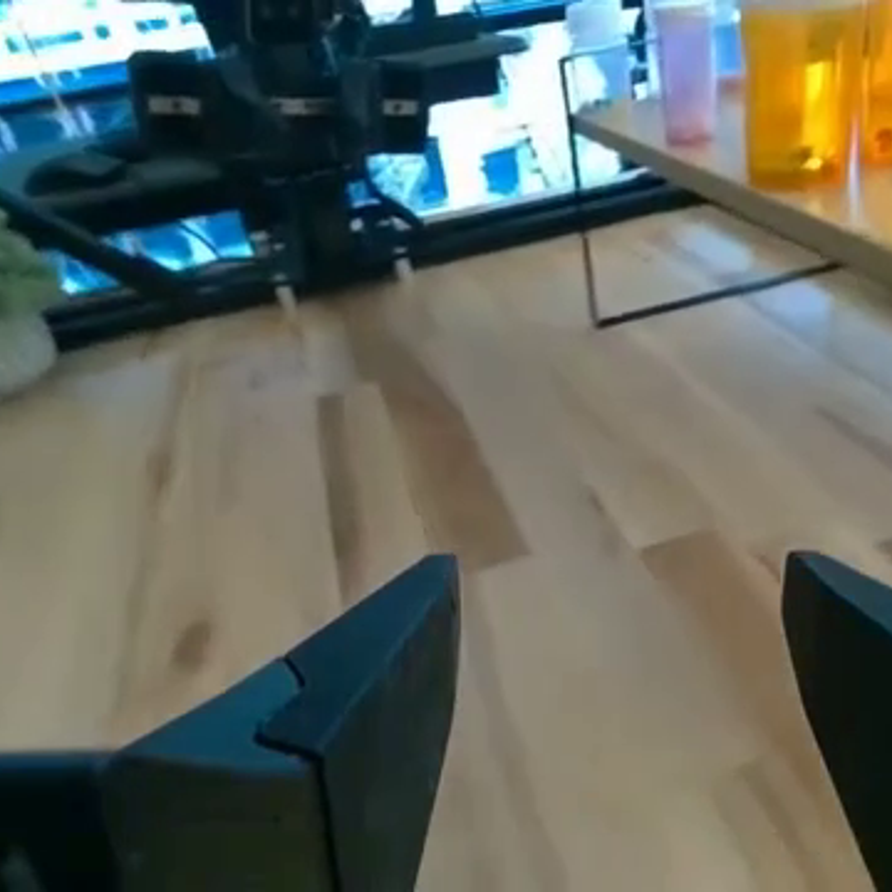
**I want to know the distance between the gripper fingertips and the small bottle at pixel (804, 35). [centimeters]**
24.4 cm

